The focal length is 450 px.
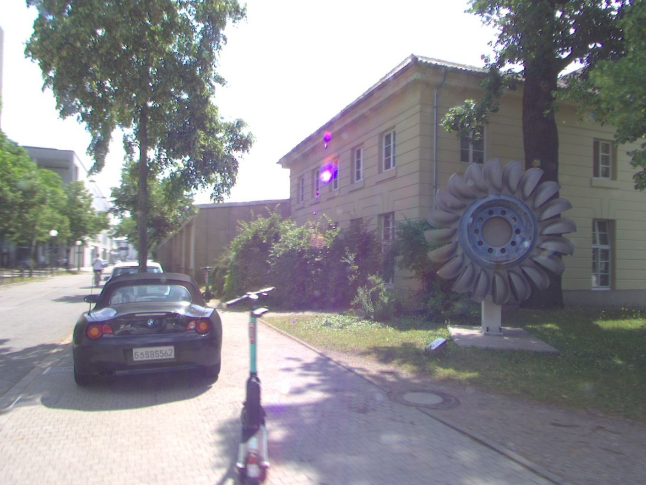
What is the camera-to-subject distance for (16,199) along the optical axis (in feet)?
84.8

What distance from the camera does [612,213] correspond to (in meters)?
19.0

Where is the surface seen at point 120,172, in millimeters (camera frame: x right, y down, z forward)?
(-10303, -3424, 22463)

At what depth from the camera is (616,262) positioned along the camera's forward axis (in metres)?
19.1

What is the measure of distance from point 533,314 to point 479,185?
21.8 feet

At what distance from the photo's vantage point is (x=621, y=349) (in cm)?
776

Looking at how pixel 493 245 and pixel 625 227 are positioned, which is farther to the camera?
pixel 625 227

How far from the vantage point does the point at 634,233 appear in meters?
19.4

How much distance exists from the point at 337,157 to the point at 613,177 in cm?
1185

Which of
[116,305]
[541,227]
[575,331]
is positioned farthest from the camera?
[575,331]

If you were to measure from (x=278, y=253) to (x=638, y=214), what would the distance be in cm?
1559

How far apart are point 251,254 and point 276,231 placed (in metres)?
1.25

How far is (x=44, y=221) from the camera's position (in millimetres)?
37776

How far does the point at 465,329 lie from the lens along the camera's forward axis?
357 inches

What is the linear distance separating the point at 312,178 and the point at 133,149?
1592 cm

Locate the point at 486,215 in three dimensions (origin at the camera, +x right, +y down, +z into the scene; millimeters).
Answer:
(2885, -461, 8131)

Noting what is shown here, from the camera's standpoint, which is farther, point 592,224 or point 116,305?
point 592,224

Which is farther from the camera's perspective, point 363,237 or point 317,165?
point 317,165

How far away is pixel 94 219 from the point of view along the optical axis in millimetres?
52811

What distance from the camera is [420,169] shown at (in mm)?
15599

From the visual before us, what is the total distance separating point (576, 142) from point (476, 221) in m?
13.0

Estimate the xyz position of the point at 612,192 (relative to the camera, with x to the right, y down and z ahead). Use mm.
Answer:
(11803, -1937, 19001)

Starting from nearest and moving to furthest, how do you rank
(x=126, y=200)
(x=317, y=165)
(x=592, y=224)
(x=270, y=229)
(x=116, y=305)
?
(x=116, y=305) → (x=270, y=229) → (x=592, y=224) → (x=126, y=200) → (x=317, y=165)
